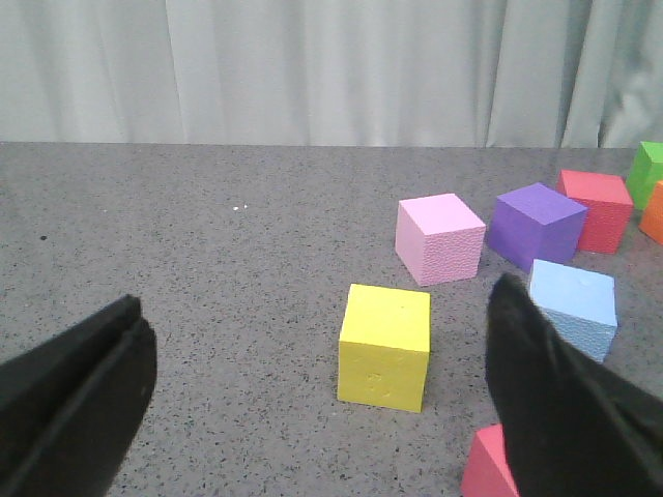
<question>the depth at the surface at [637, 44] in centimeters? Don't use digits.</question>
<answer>Sixty-eight centimetres.</answer>
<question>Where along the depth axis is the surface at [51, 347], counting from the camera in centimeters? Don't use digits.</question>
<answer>Seven centimetres.</answer>
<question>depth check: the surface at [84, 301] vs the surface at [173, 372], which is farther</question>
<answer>The surface at [84, 301].</answer>
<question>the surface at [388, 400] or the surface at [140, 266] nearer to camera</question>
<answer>The surface at [388, 400].</answer>
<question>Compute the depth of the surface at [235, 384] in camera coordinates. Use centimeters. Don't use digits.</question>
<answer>Thirty-eight centimetres.</answer>
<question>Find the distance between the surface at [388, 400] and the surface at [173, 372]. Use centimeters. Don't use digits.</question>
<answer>Seventeen centimetres.</answer>
